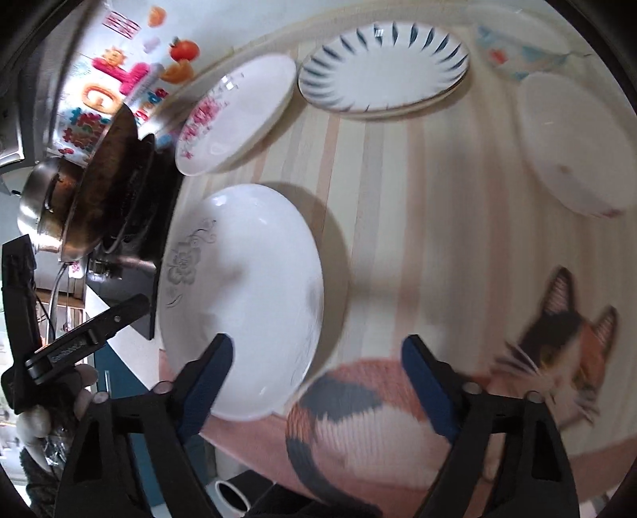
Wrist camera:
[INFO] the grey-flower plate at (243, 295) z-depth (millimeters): 200
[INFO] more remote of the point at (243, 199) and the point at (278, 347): point at (243, 199)
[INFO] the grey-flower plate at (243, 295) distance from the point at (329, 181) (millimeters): 116
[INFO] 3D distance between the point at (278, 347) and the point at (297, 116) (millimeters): 211
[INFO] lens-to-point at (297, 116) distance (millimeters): 207
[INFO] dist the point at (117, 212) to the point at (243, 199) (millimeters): 193
